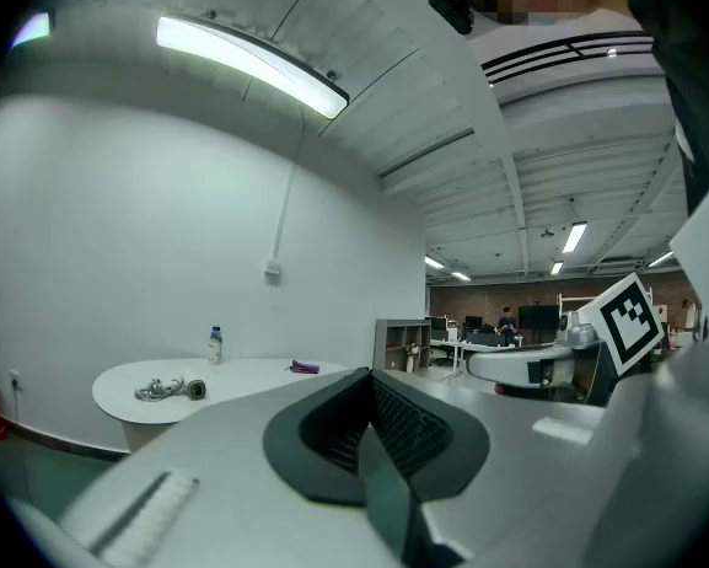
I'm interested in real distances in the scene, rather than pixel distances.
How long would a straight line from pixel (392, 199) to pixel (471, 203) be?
47.7 in
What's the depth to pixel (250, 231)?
43.3 in
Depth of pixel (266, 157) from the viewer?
45.4 in
